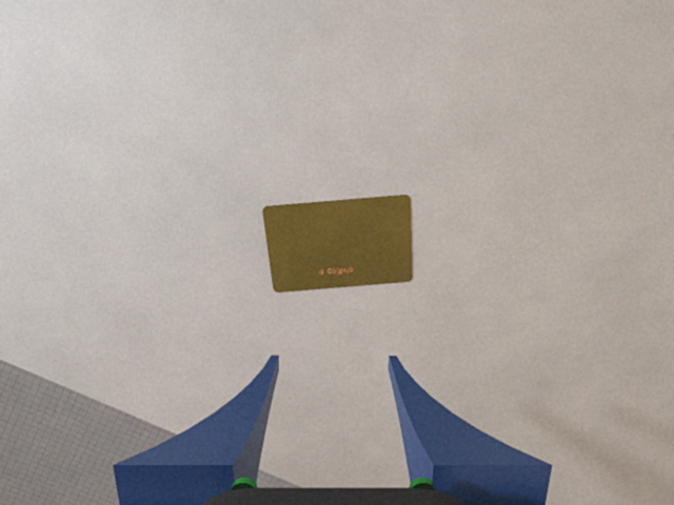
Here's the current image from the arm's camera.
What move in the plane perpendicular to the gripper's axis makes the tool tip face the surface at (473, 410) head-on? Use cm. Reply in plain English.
Move 9.6cm right and 9.9cm down to align with the surface at (473, 410).

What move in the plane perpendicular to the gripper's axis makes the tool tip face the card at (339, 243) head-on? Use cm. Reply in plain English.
Move 0.3cm right and 2.2cm up to align with the card at (339, 243).

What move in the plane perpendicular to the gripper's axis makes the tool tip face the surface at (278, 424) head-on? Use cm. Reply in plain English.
Move 3.9cm left and 10.8cm down to align with the surface at (278, 424).

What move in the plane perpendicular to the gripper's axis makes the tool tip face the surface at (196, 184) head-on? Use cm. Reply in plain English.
Move 7.8cm left and 5.7cm up to align with the surface at (196, 184).

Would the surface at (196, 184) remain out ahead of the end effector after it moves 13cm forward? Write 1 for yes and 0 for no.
0

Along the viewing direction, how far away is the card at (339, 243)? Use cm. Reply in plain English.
It's about 23.5cm away.

